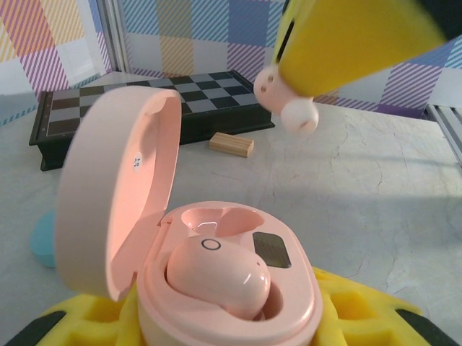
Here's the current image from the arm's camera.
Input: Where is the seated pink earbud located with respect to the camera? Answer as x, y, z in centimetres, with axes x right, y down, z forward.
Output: [-0.2, 1.9, 5.3]
